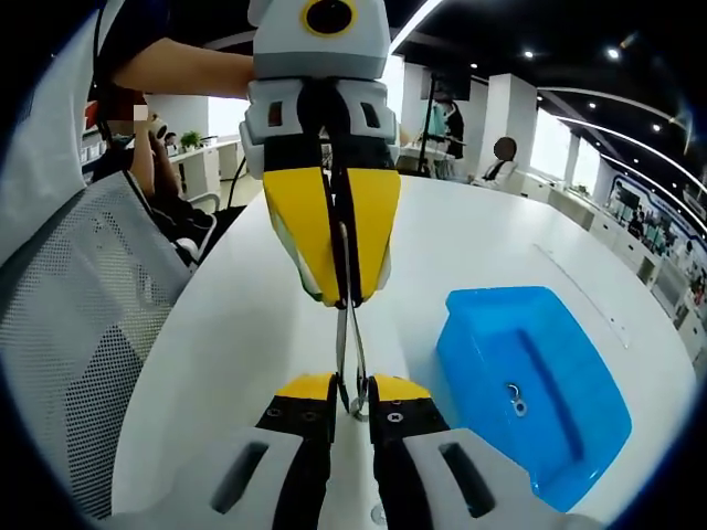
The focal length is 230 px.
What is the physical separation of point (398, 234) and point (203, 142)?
14.068 ft

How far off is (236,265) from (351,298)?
22.5cm

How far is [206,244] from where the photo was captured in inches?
26.84

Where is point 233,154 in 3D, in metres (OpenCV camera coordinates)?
(-2.089, -1.973, 3.227)

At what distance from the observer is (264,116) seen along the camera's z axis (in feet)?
0.280

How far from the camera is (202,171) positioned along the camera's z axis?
8.205 ft

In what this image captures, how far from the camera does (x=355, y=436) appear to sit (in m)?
0.116

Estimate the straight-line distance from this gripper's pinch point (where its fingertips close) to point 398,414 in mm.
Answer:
55

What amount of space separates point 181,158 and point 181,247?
257.4cm

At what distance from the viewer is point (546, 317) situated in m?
0.162

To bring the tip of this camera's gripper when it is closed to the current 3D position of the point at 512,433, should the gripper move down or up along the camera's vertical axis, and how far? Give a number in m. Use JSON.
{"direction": "down", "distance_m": 0.018}

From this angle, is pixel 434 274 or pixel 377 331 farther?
pixel 434 274

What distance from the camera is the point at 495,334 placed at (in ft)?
0.599

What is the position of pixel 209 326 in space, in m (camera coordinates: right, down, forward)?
(-0.131, 0.050, 0.174)

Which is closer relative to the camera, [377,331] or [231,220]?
[377,331]

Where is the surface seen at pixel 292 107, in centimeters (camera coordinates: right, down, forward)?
(-3.1, -7.9, 9.0)

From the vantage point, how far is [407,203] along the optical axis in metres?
0.479

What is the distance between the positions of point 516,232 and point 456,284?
30.4 cm

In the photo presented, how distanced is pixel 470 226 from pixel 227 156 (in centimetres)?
414.4

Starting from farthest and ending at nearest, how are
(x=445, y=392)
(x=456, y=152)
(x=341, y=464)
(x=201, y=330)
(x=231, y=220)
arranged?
(x=456, y=152) > (x=231, y=220) > (x=201, y=330) > (x=445, y=392) > (x=341, y=464)

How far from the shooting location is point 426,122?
1543 millimetres

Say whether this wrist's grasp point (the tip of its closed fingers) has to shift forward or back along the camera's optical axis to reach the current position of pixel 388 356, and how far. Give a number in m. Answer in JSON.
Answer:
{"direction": "forward", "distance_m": 0.045}

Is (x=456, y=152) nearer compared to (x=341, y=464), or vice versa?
(x=341, y=464)

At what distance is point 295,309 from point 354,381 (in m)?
0.087

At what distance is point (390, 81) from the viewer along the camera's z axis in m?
3.121

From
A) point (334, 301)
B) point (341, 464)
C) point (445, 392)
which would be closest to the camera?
point (334, 301)

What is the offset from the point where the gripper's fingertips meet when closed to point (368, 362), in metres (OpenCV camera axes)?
(0.005, 0.007, 0.038)
